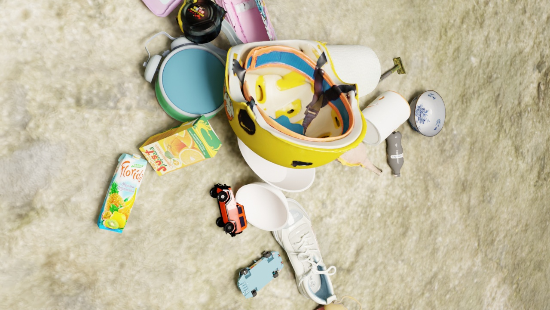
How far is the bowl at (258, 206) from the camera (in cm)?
75.1
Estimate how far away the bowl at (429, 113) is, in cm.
98.0
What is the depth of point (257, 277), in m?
0.772
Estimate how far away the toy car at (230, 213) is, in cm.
73.1
